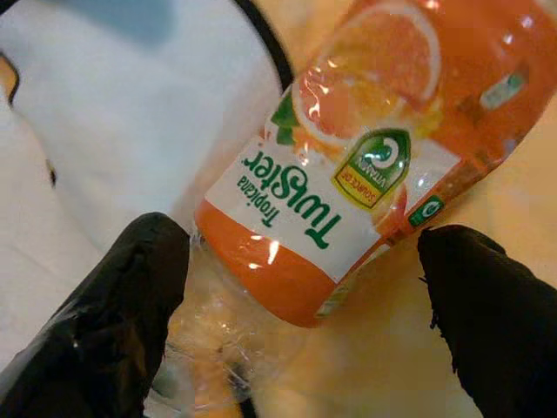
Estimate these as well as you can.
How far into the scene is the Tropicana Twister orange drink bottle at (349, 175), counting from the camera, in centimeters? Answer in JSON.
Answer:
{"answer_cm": 8.4}
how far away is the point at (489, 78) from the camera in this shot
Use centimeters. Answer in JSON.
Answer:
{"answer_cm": 7.5}
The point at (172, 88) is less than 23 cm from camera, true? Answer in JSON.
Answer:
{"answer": true}
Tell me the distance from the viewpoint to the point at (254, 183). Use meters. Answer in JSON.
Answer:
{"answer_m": 0.092}
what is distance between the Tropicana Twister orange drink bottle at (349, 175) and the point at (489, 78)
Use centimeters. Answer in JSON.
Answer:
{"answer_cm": 3.6}
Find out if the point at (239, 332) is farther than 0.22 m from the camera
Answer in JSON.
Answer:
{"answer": false}
